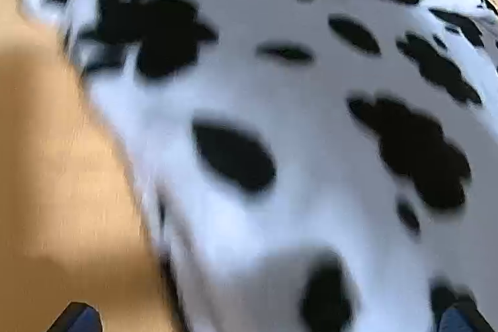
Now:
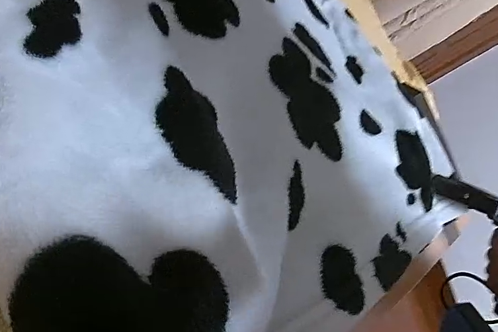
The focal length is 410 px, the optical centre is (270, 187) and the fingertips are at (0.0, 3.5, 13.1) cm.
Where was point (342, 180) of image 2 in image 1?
out of view
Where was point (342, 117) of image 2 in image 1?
out of view
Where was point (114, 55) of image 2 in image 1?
[384, 297]
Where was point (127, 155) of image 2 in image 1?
out of view
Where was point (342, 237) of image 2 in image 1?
out of view
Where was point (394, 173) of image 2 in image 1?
out of view
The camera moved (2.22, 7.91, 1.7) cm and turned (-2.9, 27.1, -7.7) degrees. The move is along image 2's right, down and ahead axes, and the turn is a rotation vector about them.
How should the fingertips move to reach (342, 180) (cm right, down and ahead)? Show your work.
Same point in image 1: out of view, so can't triangulate
Estimated depth: about 24.3 cm
Right of the camera = (x - centre x) * depth / focal length = (342 - 270) * 24.3 / 410 = 4.3 cm
Down from the camera = (y - centre y) * depth / focal length = (180 - 187) * 24.3 / 410 = -0.4 cm
From the fingertips = (right, down, depth) - fingertips = (4.3, -0.4, 24.3) - (0.0, 3.5, 13.1) = (4.3, -3.9, 11.2) cm
If I closed now, would that point be between the fingertips? no
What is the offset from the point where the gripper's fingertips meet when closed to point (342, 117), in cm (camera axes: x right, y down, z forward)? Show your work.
Same point in image 1: out of view, so can't triangulate
Estimated depth: about 27.7 cm
Right of the camera: about 5.0 cm
Down from the camera: about -4.8 cm
From the fingertips = (right, down, depth) - fingertips = (5.0, -4.8, 27.7) - (0.0, 3.5, 13.1) = (5.0, -8.3, 14.6) cm
If I closed now, would that point be between the fingertips? no
